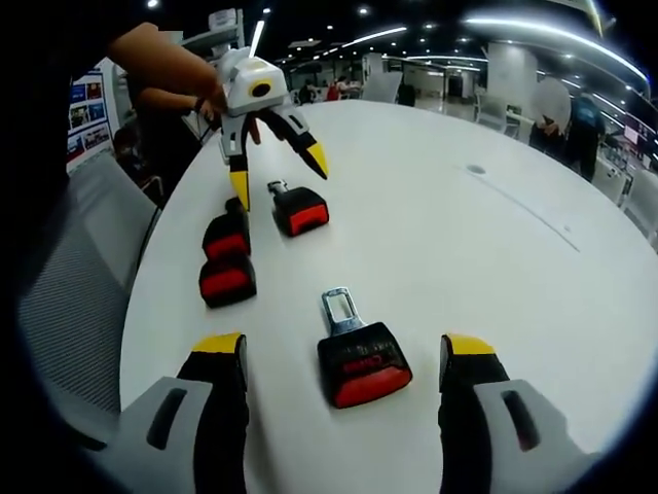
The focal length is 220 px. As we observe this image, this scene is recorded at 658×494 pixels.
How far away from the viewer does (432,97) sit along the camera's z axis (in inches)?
160.20

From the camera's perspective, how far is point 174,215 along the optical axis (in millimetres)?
331

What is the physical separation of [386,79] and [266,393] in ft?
6.272

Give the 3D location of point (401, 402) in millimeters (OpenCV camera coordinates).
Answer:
(41, 101, 105)

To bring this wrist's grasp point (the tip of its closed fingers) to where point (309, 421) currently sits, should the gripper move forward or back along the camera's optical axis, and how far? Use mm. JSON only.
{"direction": "back", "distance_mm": 24}

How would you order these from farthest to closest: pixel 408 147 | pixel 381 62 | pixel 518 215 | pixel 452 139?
pixel 381 62 → pixel 452 139 → pixel 408 147 → pixel 518 215

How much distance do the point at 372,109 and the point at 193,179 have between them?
37.55 inches

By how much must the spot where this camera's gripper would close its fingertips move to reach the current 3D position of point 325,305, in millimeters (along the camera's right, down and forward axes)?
(-12, -14, 36)

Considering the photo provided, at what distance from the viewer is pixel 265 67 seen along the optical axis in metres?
0.173

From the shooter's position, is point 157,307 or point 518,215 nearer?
point 157,307

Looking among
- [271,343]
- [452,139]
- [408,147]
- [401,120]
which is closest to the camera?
[271,343]

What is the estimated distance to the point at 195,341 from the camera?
0.483ft

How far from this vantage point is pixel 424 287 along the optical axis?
0.171m

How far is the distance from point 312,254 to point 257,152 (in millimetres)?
460

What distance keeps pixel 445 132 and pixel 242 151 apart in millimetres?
642

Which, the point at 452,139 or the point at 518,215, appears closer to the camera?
the point at 518,215

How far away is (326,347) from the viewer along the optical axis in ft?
0.388

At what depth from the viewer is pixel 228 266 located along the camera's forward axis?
0.172 metres

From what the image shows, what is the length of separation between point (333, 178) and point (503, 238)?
267mm

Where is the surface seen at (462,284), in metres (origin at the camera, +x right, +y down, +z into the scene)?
(0.112, 0.037, 0.167)

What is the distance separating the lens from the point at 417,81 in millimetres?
4039

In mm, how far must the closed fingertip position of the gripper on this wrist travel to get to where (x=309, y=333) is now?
36

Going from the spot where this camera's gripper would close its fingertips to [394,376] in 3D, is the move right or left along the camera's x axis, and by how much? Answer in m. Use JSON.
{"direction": "right", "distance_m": 0.028}

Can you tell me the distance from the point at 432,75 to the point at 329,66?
2.636m

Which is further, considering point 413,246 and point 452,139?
point 452,139

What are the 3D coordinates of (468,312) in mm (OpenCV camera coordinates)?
(107, 56, 146)

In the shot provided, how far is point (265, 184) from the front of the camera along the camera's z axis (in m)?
0.360
